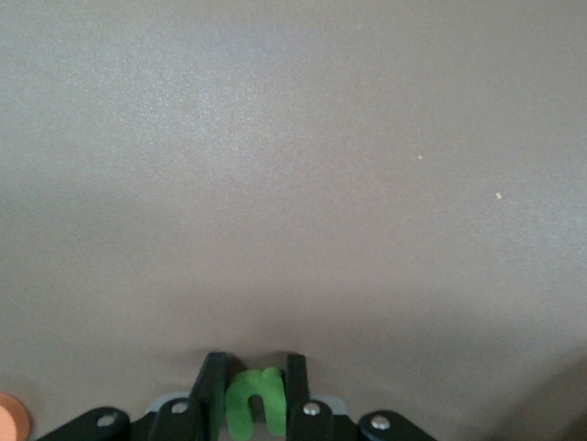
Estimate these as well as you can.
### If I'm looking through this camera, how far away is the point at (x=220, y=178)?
around 0.158 metres

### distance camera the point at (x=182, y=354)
around 0.157 metres

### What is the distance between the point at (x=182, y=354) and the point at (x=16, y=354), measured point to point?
around 0.068 metres

